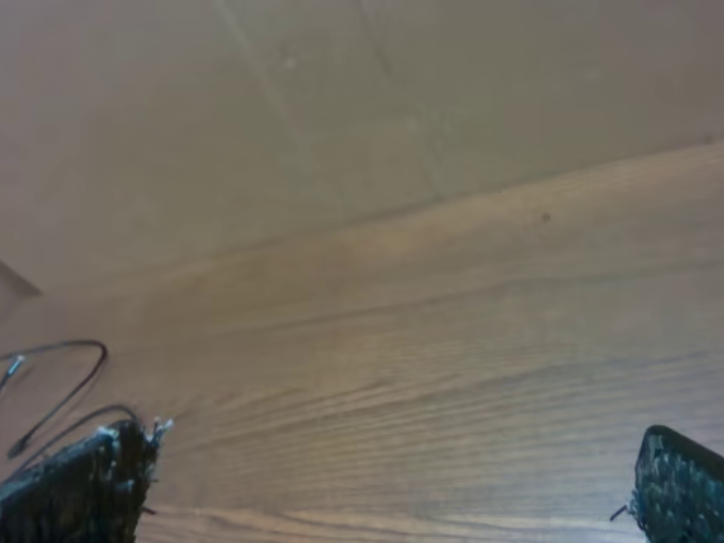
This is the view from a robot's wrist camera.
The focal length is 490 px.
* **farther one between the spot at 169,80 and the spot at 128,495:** The spot at 169,80.
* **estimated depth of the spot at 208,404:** 553 millimetres.
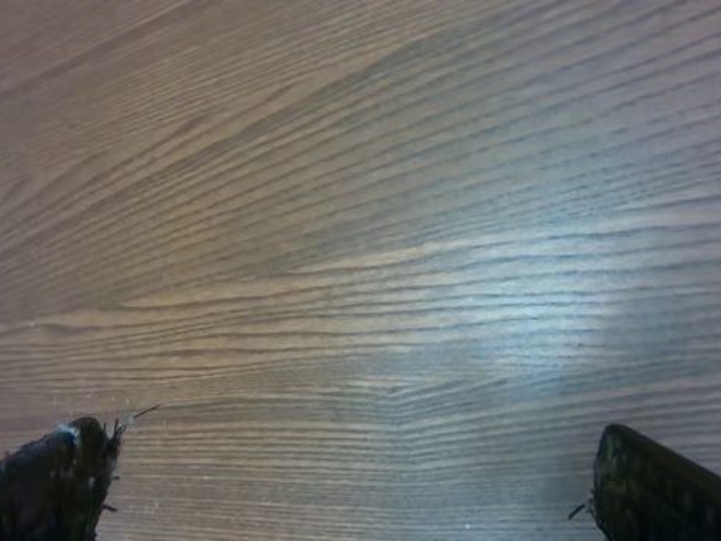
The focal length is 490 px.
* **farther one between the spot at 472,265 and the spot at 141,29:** The spot at 141,29.
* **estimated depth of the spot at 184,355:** 314 millimetres.
